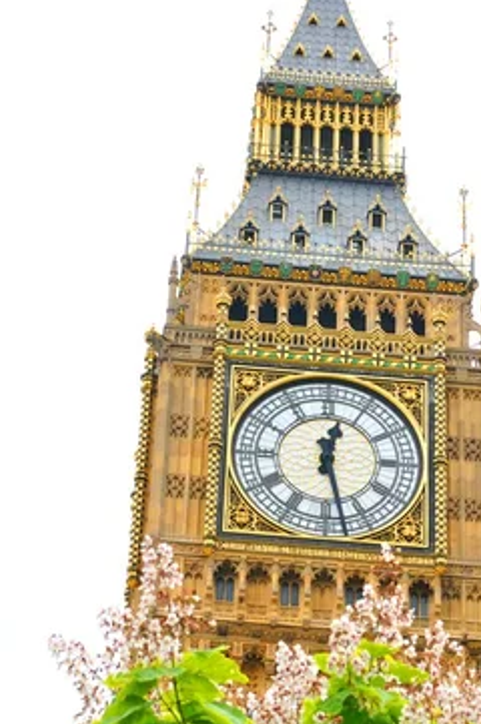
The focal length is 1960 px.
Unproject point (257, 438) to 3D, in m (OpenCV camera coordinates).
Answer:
(0.48, 2.16, 55.49)

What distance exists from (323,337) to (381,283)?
375 centimetres

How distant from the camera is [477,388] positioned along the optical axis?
2302 inches

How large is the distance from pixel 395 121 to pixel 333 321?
11714 millimetres

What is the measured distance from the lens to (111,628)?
18.3 metres

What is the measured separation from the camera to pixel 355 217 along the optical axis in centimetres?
6487

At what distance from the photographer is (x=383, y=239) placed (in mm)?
63893

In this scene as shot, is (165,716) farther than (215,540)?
No

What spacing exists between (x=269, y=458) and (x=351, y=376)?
383 centimetres

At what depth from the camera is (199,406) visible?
57223 mm

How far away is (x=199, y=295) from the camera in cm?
6058

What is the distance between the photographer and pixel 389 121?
2717 inches

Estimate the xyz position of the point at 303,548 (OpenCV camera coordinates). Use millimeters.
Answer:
(1723, 5088, 53497)

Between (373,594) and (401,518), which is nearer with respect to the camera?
(373,594)

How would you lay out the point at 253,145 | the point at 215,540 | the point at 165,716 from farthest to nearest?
the point at 253,145, the point at 215,540, the point at 165,716

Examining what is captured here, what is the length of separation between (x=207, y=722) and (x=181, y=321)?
42603mm

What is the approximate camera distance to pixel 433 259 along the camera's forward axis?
62.7 meters

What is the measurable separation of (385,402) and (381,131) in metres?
15.2

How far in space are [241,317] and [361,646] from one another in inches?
1658

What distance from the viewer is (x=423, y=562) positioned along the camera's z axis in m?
53.8

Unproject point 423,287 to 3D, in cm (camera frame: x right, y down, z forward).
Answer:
(574, -232, 6135)

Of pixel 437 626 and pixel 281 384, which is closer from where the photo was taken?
pixel 437 626

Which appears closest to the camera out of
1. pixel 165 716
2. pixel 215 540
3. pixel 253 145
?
pixel 165 716
